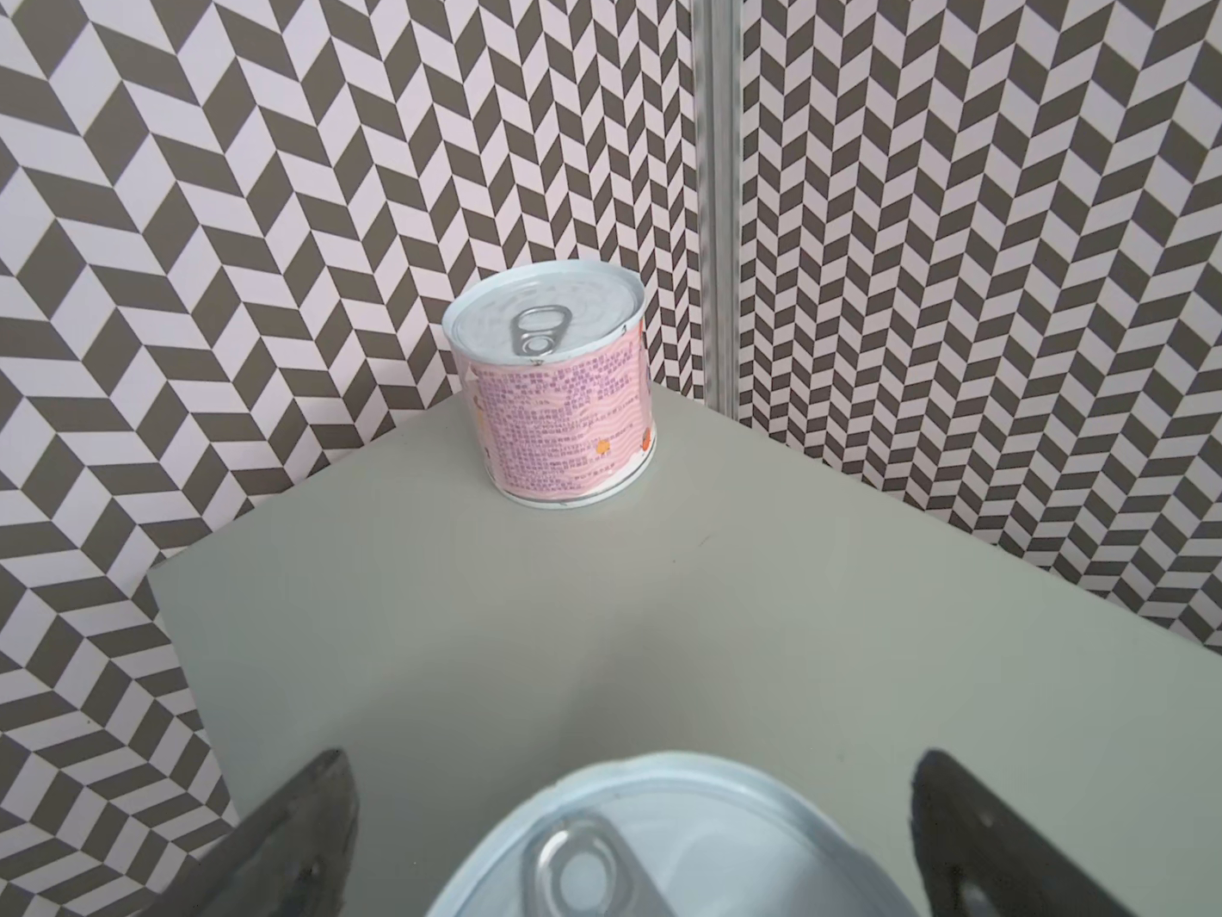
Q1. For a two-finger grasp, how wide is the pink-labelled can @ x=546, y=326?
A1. 7 centimeters

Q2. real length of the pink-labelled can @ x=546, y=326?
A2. 9 centimeters

